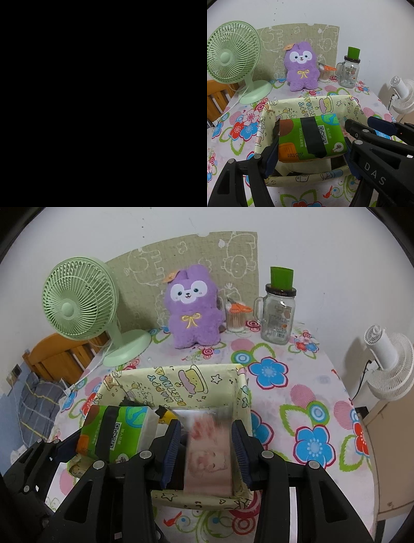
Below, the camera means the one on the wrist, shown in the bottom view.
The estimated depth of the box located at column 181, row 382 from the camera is 20.5 cm.
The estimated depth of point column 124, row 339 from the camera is 43.8 cm.
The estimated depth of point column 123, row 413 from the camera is 11.6 cm.
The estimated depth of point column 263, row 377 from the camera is 29.4 cm.
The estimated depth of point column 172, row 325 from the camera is 36.3 cm.
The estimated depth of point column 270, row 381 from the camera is 28.4 cm.
